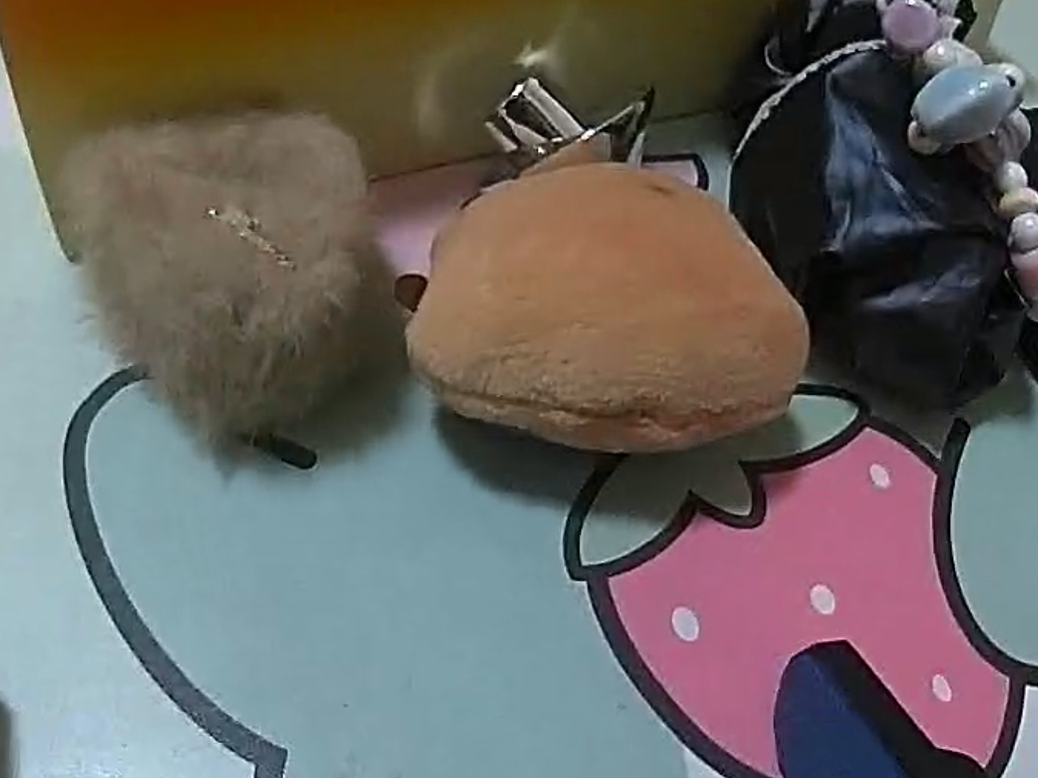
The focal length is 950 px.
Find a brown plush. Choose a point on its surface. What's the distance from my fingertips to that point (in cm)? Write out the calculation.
Where the fingertips would meet: at (377, 628), depth ≈ 13.1 cm
Brown plush: at (597, 303), depth ≈ 11.5 cm
Ahead = object depth - fingertip depth = 11.5 - 13.1 = -1.6 cm
Right of the fingertips ≈ 2.7 cm
Down from the fingertips ≈ -4.4 cm
Distance = sqrt(ahead^2 + right^2 + down^2) = sqrt((-1.6)^2 + 2.7^2 + (-4.4)^2) = 5.4 cm
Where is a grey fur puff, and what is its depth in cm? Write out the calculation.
Pixel: (229, 248)
Opposite edges: (94, 305), (376, 234)
Size in the image = sqrt((376 - 94)^2 + (305 - 234)^2) = 291 px
Physical size ≈ 4.0 cm
Distance = focal length * physical size / size in the image = 950 * 4.0 / 291 = 13.1 cm
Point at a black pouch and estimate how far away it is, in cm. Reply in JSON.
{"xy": [888, 242], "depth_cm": 12.3}
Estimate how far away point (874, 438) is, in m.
0.14
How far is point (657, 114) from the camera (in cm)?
18.4
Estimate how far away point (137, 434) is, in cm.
13.9
